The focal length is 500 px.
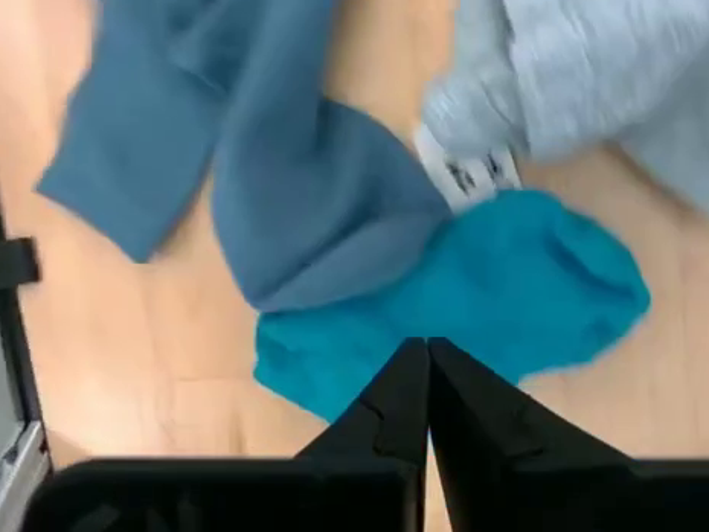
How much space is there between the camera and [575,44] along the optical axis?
5.23 inches

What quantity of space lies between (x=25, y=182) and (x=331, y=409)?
0.213 meters

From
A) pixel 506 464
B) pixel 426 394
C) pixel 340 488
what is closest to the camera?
pixel 340 488

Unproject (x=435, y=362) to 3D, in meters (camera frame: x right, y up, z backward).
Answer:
(0.015, -0.017, -0.088)

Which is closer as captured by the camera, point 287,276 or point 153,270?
point 287,276

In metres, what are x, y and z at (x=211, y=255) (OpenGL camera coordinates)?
(-0.072, 0.005, -0.251)

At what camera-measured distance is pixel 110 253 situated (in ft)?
0.881

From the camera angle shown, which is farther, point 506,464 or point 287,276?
point 287,276

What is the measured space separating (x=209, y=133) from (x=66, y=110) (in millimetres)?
80

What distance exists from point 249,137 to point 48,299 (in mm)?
171

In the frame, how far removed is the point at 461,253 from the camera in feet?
0.673

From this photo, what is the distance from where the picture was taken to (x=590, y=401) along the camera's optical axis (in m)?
0.205

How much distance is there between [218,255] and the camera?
24.9 centimetres

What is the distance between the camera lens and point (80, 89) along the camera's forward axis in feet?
0.814

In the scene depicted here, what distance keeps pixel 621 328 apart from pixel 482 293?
0.057 metres

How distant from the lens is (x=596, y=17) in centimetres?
12.9

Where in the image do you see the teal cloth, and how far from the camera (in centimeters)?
(494, 301), 20.3 centimeters

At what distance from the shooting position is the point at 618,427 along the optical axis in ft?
0.667
